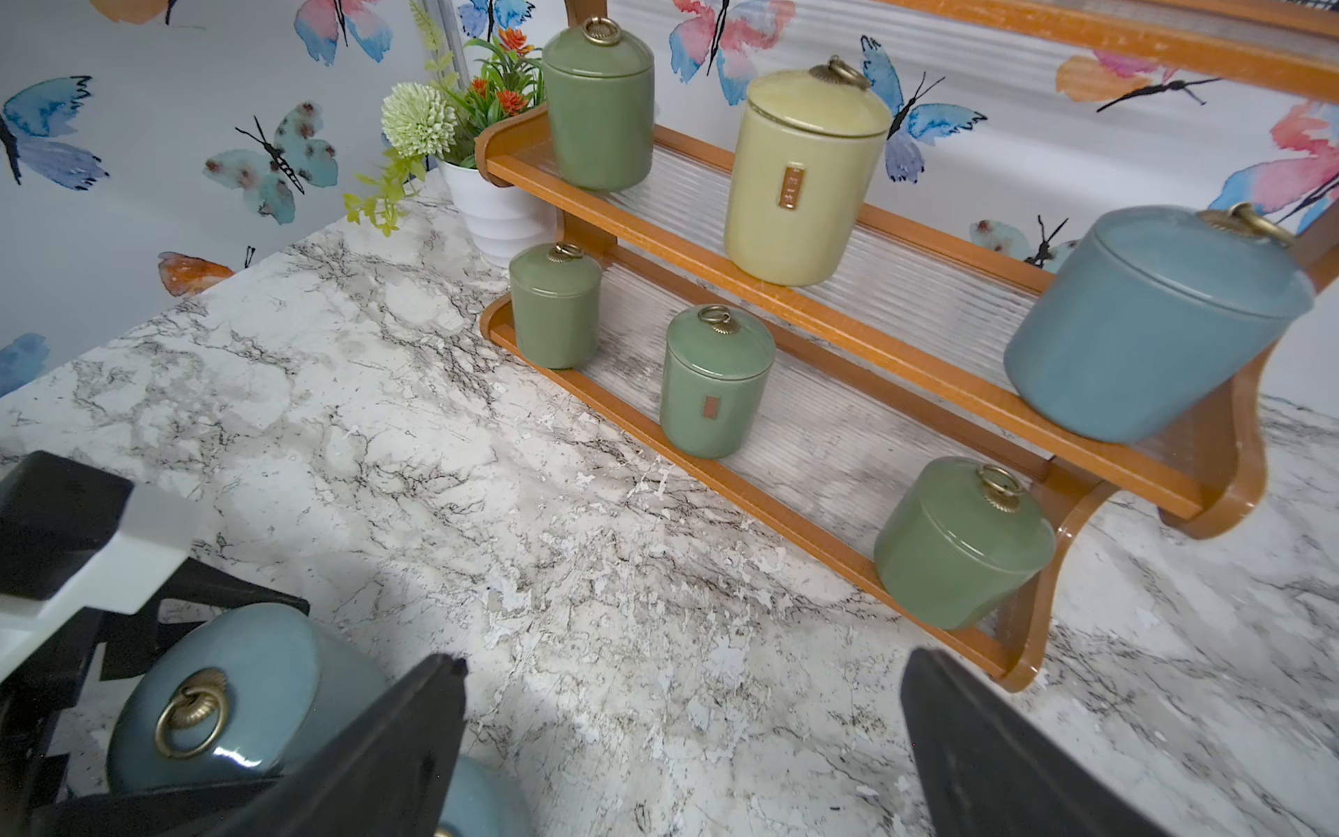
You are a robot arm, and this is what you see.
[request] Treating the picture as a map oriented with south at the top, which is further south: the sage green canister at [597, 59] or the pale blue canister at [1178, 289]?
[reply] the sage green canister
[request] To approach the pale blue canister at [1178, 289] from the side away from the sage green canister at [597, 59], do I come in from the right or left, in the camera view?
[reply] right
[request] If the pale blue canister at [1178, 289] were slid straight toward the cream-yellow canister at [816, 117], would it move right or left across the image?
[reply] left
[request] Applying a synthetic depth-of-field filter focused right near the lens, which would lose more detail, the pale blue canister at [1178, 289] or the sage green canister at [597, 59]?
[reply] the sage green canister
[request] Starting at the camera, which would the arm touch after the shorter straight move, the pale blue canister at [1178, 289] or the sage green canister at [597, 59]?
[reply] the pale blue canister
